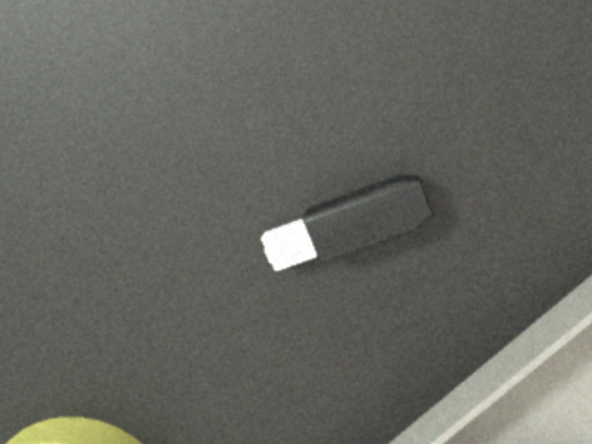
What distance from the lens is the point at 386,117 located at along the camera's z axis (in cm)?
26.2

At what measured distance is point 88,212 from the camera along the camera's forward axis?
0.282 meters

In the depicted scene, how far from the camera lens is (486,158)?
261 millimetres

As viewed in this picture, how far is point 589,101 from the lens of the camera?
0.828 feet

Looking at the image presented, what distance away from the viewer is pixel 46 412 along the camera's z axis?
0.991 feet

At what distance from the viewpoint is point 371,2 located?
0.255 meters

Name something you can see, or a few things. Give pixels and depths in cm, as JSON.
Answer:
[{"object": "plug", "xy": [351, 222], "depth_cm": 25.6}]

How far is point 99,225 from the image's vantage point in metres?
0.283

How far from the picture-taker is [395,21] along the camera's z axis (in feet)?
0.837
